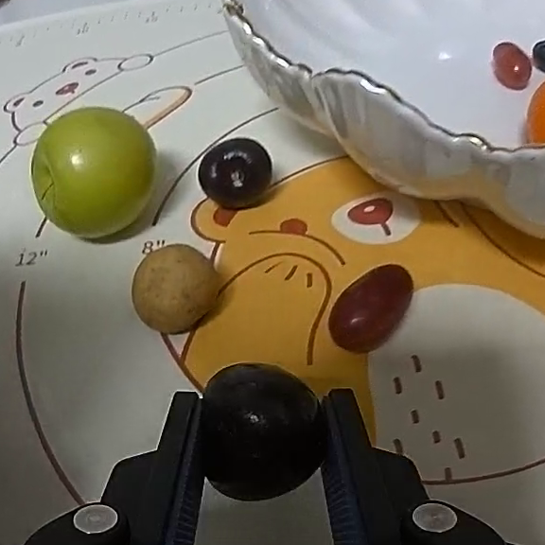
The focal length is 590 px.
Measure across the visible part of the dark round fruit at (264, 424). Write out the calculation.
Physical size ~ 2.8 cm
Edges: (264, 364), (264, 500)
Size in pixels = 500 - 364 = 136 px
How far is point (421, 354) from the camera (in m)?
0.172
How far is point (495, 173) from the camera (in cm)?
14.7
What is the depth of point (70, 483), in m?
0.152
